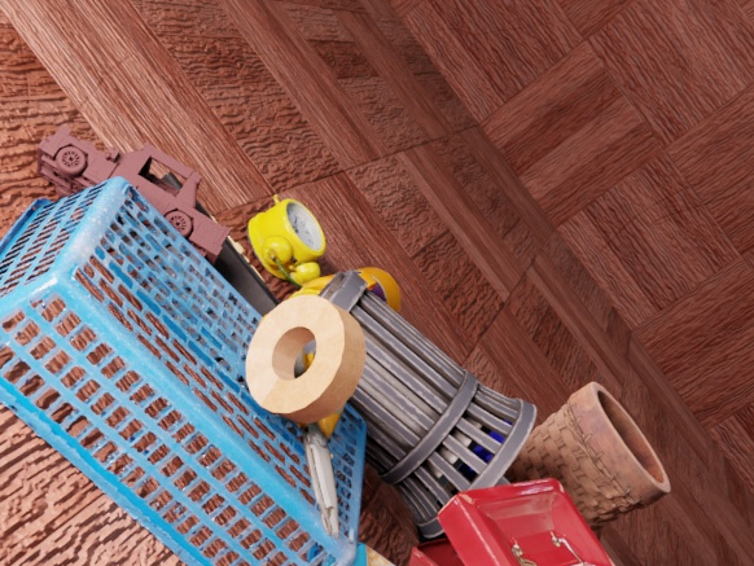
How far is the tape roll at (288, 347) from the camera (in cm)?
89.7
